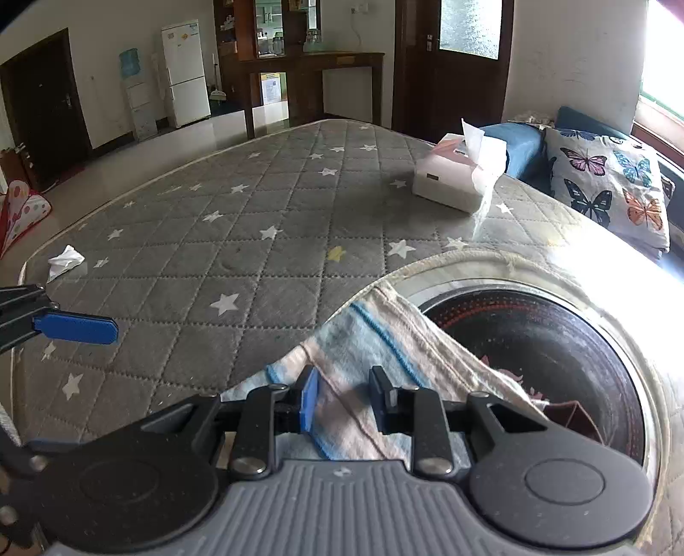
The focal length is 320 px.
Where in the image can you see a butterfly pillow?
(607, 184)

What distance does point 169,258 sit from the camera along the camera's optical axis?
292 millimetres

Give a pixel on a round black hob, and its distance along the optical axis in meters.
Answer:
(535, 351), 0.212 meters

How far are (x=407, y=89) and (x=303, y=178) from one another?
2.139m

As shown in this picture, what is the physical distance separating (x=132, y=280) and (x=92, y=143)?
424.2cm

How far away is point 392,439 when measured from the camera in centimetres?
14.8

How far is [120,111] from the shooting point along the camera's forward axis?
2.751 m

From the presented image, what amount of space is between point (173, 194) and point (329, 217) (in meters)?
0.247

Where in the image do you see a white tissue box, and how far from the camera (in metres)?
[453, 180], 0.322 metres

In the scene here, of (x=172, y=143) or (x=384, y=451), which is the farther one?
(x=172, y=143)

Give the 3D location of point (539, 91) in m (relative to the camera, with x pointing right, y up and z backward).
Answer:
(1.097, 1.136, -1.229)

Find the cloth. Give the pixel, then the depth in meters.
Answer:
(342, 342), 0.180 meters

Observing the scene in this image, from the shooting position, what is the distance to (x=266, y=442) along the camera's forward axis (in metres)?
0.064

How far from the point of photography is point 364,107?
2233 millimetres

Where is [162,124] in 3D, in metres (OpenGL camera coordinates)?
(-2.354, 2.256, -3.234)

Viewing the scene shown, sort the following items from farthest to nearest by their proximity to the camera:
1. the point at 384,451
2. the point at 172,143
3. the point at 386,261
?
the point at 172,143, the point at 386,261, the point at 384,451

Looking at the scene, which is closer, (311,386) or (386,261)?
(311,386)

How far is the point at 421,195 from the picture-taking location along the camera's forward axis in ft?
1.182

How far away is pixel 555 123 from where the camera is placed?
1172 mm

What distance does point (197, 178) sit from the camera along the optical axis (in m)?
0.429

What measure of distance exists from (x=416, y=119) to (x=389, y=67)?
46.1 centimetres

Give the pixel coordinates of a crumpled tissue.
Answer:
[64, 259]
